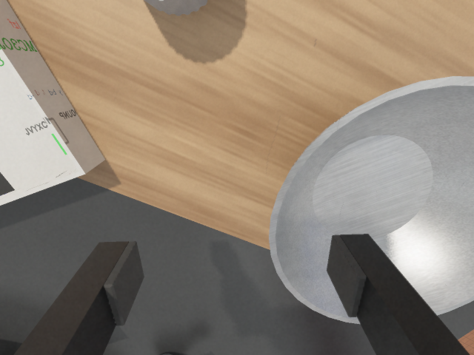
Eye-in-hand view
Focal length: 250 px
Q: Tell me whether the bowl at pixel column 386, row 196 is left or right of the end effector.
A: right
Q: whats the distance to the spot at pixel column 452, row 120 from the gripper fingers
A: 11.7 cm
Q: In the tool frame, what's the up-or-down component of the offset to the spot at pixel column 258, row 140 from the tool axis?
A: up by 2.1 cm
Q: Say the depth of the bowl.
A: 14.7 cm
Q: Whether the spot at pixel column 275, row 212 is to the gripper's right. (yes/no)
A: yes
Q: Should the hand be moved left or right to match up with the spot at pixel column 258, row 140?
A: right
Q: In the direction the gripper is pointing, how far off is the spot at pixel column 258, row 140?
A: 6.8 cm
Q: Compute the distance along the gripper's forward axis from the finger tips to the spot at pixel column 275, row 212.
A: 2.7 cm
